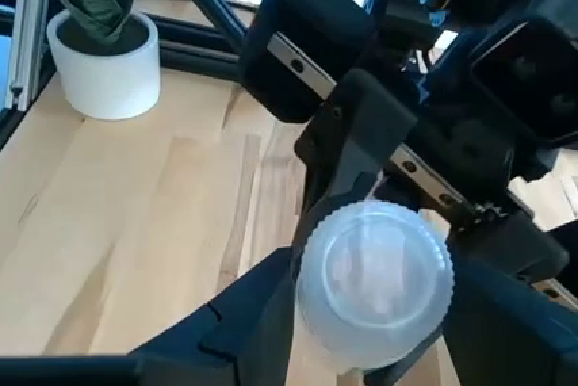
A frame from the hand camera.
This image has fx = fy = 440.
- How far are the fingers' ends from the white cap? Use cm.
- 1.9 centimetres
